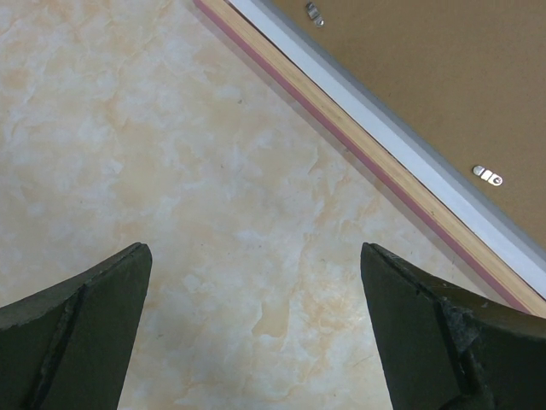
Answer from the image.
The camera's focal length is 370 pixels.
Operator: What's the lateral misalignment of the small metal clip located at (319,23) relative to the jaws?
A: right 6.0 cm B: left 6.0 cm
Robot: A
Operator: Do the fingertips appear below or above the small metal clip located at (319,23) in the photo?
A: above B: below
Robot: B
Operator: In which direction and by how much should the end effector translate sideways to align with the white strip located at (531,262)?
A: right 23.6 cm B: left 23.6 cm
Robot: A
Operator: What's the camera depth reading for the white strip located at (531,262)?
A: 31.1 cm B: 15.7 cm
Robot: A
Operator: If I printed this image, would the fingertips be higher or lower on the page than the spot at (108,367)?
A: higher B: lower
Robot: A
